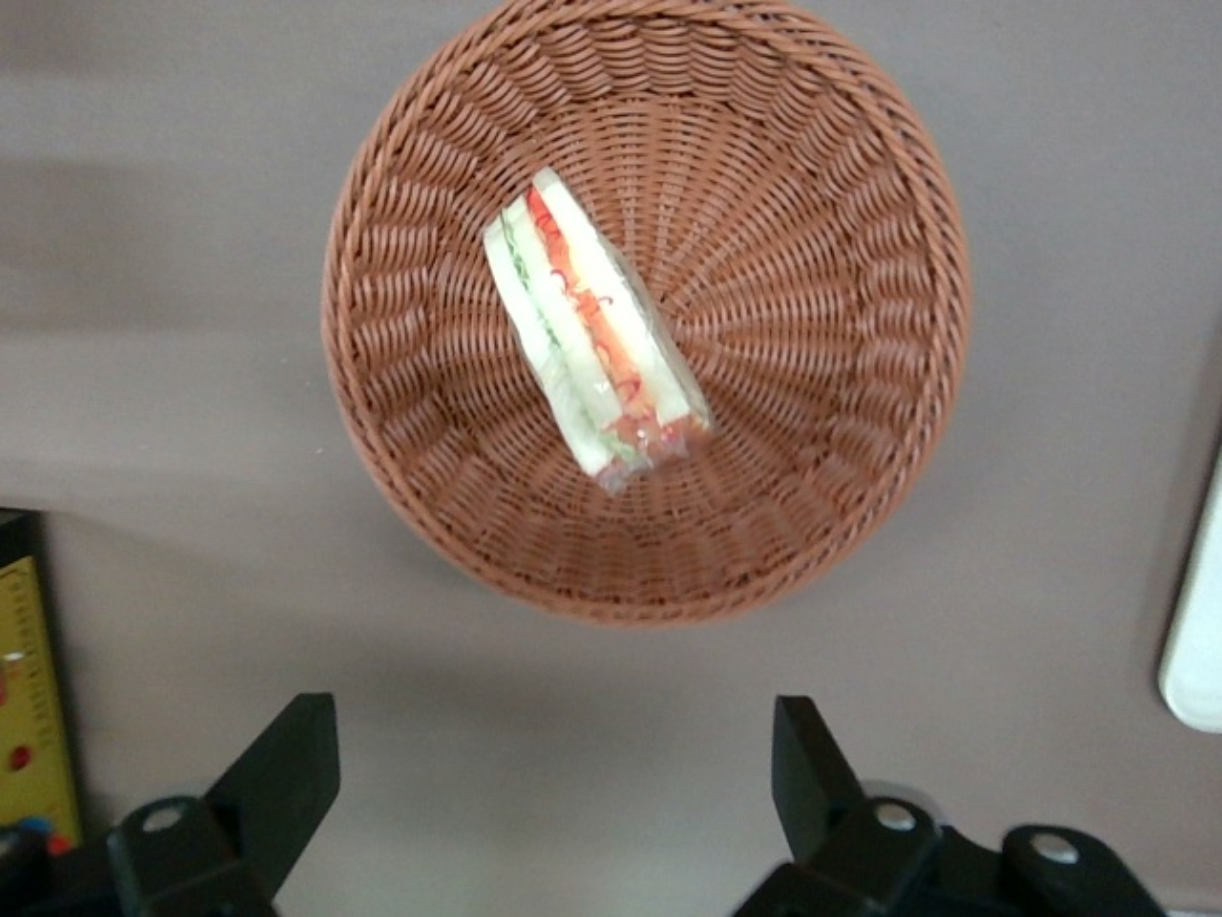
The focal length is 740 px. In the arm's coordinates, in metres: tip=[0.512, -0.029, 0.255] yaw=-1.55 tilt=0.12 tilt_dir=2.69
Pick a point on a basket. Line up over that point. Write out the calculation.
Basket: pixel (728, 138)
Going straight down, the gripper lands at: (616, 439)
Gap right in the image ~ 0.055 m
Gap up in the image ~ 0.151 m
Image right, in the arm's axes = (cos(yaw), sin(yaw)) = (cos(-1.55), sin(-1.55)) = (0.021, -1.000)
Image up, in the arm's axes = (-sin(yaw), cos(yaw)) = (1.000, 0.021)
Move = gap right * image right + gap up * image up = 0.055 * (0.021, -1.000) + 0.151 * (1.000, 0.021) = (0.152, -0.052) m
New position = tip + move = (0.512, -0.029) + (0.152, -0.052) = (0.664, -0.081) m
Length of the move = sqrt(0.152**2 + (-0.052)**2) = 0.161 m
Lined up to begin with (within 0.02 m)? 0.161 >= 0.02, so no
